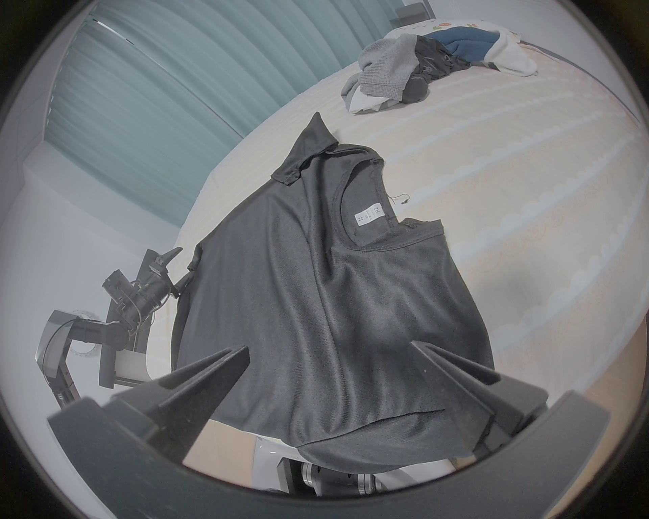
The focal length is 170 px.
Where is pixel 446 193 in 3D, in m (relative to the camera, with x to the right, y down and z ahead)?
(0.123, -0.066, 0.147)

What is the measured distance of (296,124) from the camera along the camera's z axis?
1.562 ft

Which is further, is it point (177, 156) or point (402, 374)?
point (177, 156)

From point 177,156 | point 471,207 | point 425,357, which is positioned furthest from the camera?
point 177,156

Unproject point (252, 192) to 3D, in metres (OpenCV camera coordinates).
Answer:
(-0.173, -0.165, 0.392)

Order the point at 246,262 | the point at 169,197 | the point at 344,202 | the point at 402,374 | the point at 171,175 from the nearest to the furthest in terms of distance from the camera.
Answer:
the point at 402,374
the point at 344,202
the point at 246,262
the point at 171,175
the point at 169,197

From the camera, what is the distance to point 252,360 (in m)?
0.18

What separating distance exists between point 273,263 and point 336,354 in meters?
0.14

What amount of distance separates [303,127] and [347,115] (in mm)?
162

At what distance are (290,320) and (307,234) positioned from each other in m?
0.10

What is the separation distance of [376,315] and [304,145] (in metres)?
0.30

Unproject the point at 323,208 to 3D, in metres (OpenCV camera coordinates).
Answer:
(-0.001, -0.065, 0.215)

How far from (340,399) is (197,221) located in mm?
813

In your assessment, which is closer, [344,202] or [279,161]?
[344,202]

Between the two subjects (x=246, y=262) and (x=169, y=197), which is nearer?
(x=246, y=262)

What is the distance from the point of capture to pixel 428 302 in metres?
0.12

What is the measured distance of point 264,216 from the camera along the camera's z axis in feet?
0.99

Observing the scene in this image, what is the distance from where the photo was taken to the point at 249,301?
0.23 meters

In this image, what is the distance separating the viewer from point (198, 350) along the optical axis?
26.2 centimetres

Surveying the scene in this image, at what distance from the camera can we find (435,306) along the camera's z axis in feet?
0.37

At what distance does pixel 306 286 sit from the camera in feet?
0.62

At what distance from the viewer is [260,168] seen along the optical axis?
1.466 ft

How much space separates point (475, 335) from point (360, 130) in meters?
0.34
